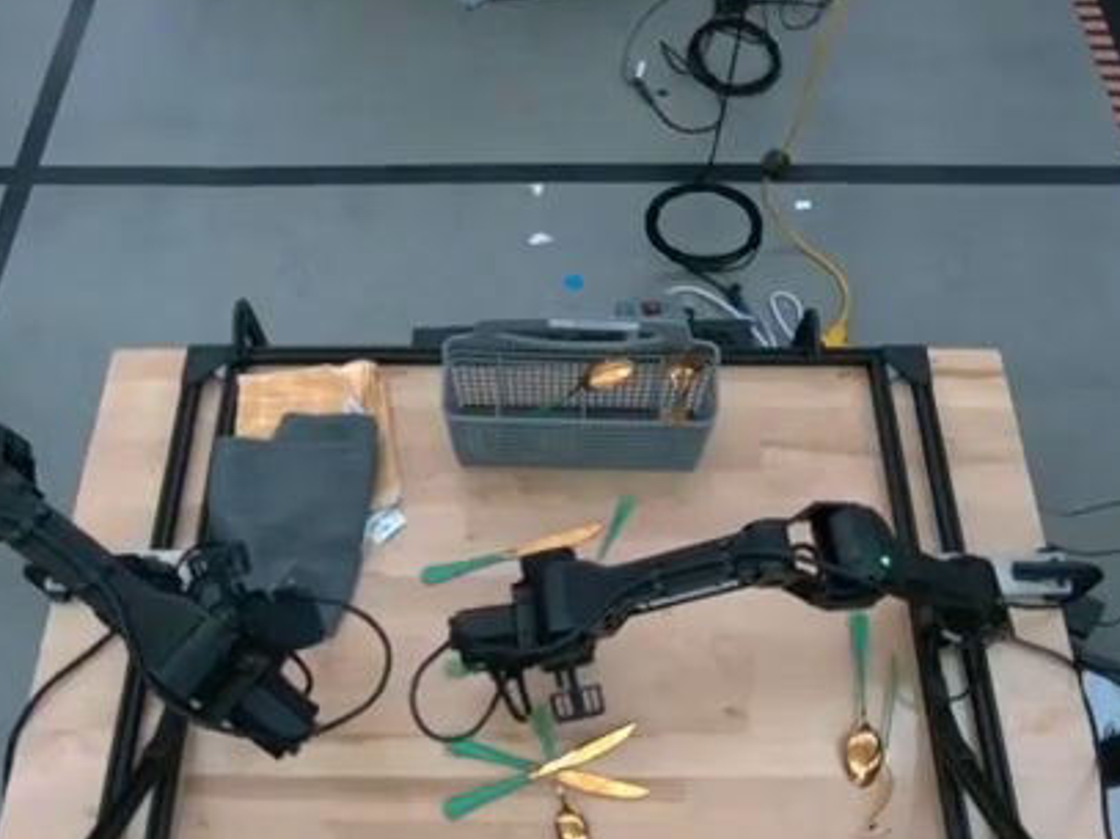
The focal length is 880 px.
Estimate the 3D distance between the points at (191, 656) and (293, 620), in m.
0.159
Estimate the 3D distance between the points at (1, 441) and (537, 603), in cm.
45.1
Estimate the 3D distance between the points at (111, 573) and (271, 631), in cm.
17.7
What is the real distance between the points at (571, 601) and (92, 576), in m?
0.377
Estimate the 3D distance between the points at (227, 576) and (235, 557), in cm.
2.0
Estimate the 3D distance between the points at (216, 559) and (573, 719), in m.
0.390
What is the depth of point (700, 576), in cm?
72.3
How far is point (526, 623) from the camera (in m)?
0.804
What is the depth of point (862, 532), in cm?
73.0
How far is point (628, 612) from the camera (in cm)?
76.1
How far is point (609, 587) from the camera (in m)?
0.751
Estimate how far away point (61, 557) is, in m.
0.651
